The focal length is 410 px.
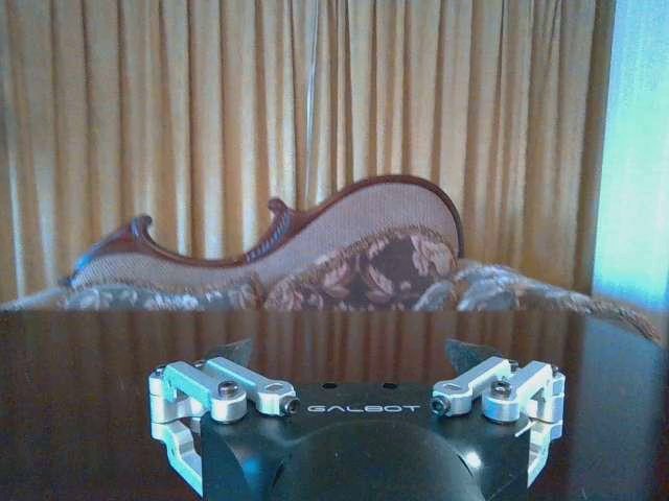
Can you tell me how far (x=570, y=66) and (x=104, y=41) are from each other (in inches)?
98.76

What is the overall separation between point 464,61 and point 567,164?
2.717 ft

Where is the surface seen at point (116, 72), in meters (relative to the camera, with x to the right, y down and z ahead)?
(-1.110, -0.942, 2.109)

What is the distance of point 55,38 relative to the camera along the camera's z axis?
6.792ft

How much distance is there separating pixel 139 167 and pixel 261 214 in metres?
0.69

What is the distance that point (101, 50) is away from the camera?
2.09m

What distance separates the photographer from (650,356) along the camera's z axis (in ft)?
1.39

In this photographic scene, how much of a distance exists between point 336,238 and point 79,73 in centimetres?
163.6

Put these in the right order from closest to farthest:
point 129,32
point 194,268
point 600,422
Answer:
1. point 600,422
2. point 194,268
3. point 129,32

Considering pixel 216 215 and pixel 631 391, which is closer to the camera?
pixel 631 391

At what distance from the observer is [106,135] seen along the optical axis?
7.025ft

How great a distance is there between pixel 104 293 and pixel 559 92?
8.162 ft

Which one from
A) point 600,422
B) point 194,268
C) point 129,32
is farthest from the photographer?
point 129,32

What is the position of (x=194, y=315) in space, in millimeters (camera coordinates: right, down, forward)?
(-176, 82, 531)

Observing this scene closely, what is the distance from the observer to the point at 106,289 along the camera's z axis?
1458mm

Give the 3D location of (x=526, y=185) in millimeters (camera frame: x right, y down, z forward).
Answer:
(1117, -386, 2311)

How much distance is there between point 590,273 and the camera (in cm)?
227.9

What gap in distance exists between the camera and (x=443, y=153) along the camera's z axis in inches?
90.10

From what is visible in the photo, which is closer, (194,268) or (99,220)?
(194,268)

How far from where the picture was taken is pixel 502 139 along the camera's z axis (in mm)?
2295

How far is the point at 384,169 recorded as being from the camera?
227.2 cm

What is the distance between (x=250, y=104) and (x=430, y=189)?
1.08 metres

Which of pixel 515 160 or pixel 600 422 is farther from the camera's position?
pixel 515 160
